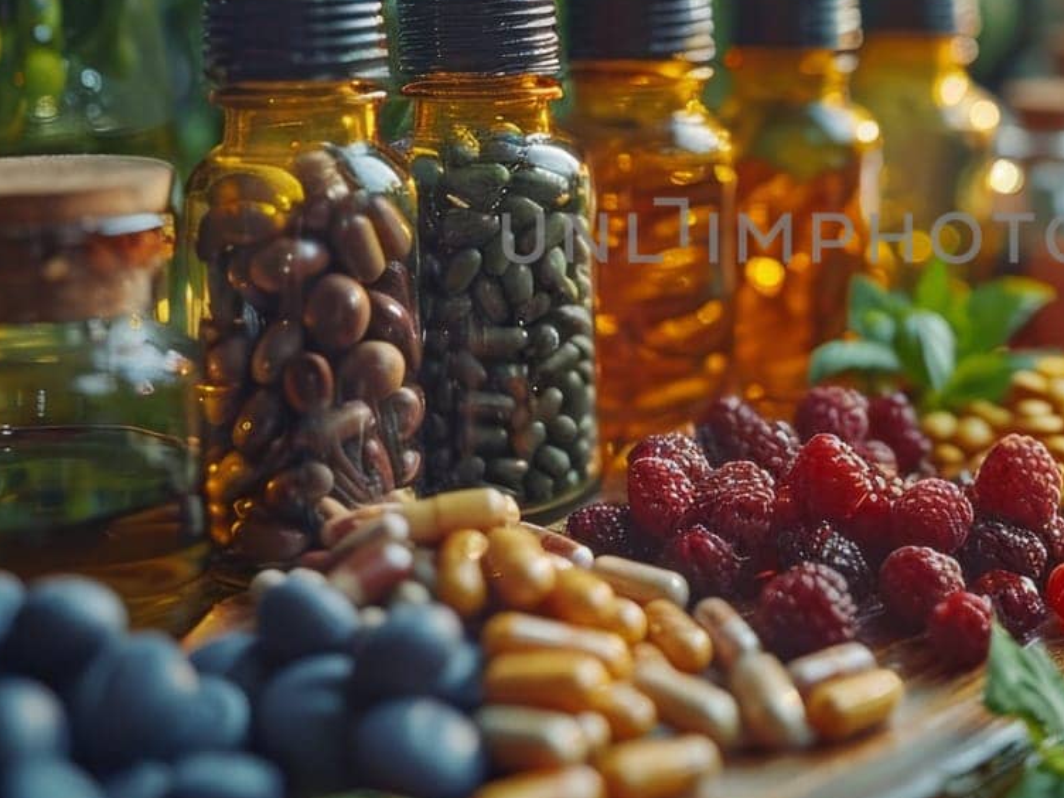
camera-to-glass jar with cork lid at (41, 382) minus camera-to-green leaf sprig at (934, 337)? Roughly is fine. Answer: -8cm.
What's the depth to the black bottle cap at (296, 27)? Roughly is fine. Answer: 35cm.
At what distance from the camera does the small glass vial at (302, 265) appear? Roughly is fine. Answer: 36cm.
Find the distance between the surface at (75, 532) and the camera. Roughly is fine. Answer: 35cm.
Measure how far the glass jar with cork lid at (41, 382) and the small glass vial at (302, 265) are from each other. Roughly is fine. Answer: 4cm.
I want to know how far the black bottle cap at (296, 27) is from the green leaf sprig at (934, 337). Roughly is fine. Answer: 14cm.
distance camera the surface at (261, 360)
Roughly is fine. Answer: 36cm.
